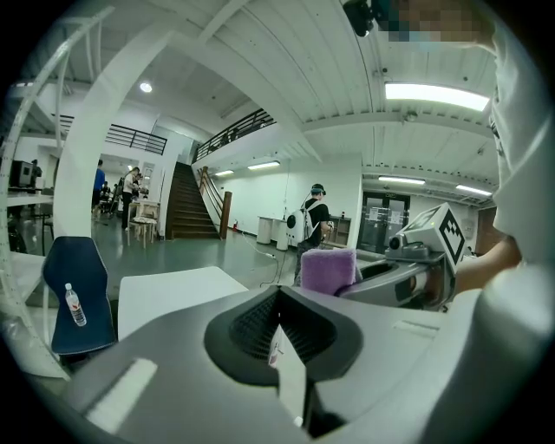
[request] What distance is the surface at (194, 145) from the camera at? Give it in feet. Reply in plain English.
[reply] 20 ft, roughly.
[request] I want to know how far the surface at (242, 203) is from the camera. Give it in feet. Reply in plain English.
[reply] Roughly 15 ft.
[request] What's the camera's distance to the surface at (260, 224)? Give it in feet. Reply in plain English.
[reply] That's 12 ft.
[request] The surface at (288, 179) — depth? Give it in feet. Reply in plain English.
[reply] Close to 12 ft.
